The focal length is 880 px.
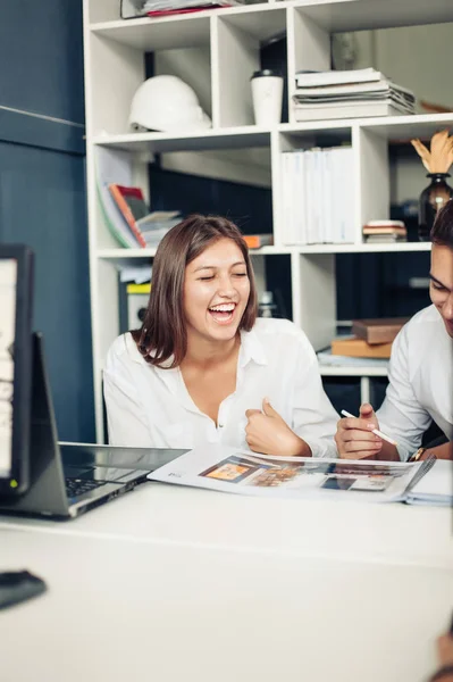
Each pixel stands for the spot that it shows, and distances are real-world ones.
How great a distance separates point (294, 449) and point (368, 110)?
1267 mm

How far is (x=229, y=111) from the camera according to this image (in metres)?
2.76

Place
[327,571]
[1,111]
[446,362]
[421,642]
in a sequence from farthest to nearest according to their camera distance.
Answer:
[1,111] > [446,362] > [327,571] > [421,642]

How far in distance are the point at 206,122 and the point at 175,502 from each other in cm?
184

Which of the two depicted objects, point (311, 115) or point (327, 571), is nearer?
point (327, 571)

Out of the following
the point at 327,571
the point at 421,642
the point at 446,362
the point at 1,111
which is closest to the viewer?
the point at 421,642

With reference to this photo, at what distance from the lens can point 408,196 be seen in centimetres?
583

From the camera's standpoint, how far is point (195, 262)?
2141 millimetres

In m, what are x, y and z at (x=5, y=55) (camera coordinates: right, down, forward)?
(-0.63, -0.81, 2.51)

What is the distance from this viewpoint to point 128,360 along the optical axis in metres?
2.15

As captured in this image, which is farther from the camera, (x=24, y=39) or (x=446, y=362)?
(x=24, y=39)

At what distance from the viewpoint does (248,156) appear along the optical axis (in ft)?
11.9

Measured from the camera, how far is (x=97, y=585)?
0.97 meters

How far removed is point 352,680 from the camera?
2.49 ft

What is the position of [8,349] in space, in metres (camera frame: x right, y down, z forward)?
(-0.26, 0.01, 1.04)

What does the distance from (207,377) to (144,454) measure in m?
0.61

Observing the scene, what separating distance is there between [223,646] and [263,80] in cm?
214

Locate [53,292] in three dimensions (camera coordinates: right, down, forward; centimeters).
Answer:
(-54, -15, 276)

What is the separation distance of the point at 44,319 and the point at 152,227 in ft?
1.54

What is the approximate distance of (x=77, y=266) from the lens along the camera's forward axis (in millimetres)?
2891

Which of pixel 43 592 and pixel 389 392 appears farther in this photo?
pixel 389 392

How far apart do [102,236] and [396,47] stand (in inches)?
150

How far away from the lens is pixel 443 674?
2.37 ft
